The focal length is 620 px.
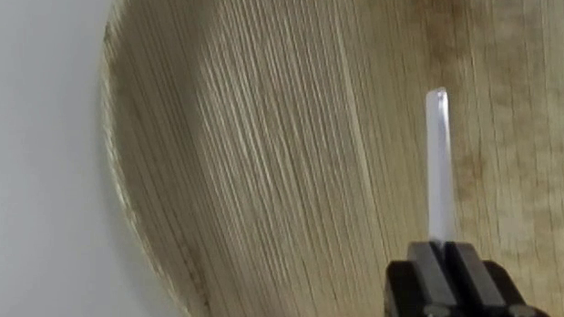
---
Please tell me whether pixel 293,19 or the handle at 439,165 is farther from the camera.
pixel 293,19
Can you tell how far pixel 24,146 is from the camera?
roughly 11.3 inches
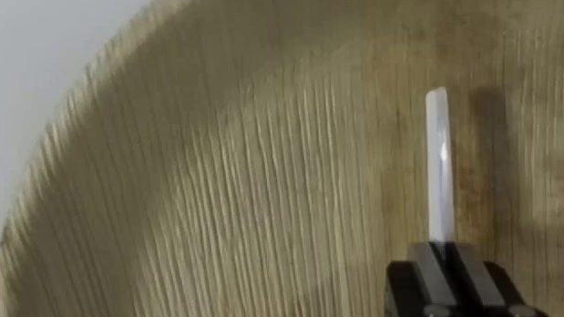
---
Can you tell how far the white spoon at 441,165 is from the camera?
roughly 6.8 inches
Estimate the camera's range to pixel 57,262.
roughly 7.0 inches
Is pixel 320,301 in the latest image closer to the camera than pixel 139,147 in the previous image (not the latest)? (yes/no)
yes
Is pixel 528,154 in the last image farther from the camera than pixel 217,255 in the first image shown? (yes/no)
no
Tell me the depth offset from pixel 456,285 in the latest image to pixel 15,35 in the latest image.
roughly 2.2 inches
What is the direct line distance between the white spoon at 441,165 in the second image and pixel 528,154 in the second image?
roughly 1.2 inches
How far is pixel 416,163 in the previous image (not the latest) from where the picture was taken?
roughly 10.1 inches
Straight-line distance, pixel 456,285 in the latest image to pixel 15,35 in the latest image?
roughly 5.9 inches
